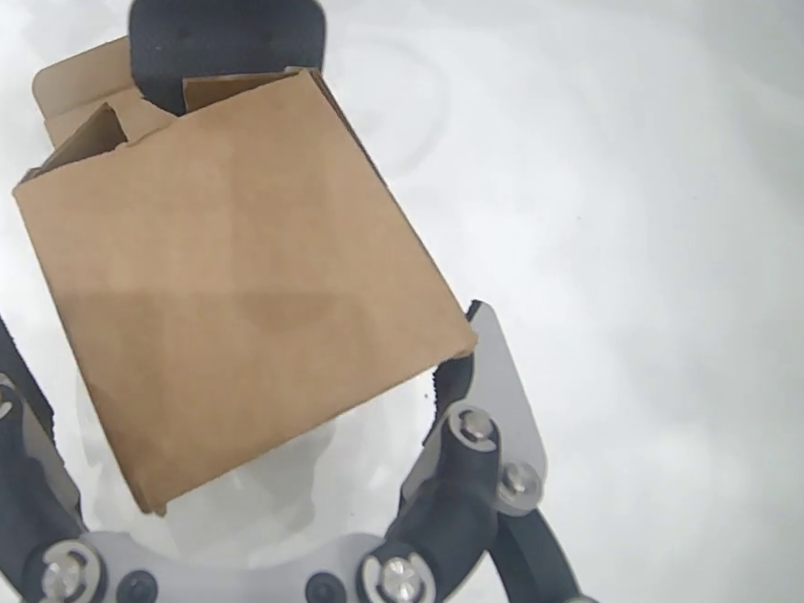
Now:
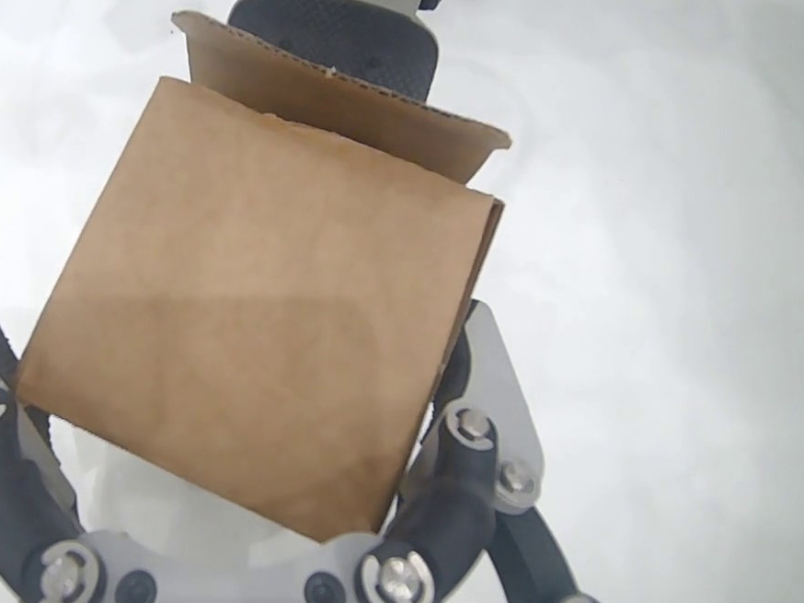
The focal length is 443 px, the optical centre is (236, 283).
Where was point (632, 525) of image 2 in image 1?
[622, 600]
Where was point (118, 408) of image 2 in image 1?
moved
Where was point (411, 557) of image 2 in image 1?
on the gripper
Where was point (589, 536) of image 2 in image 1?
out of view
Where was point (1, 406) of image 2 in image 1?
on the gripper
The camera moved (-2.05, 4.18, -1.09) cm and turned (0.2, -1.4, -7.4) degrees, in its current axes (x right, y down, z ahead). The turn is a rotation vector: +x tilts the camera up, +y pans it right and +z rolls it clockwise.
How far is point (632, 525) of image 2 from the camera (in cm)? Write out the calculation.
In image 1: (622, 600)
Lens distortion: too large to triangulate
Estimated depth ≈ 15.2 cm
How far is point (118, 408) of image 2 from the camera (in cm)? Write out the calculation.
In image 1: it moved, so can't triangulate
Estimated depth ≈ 8.7 cm
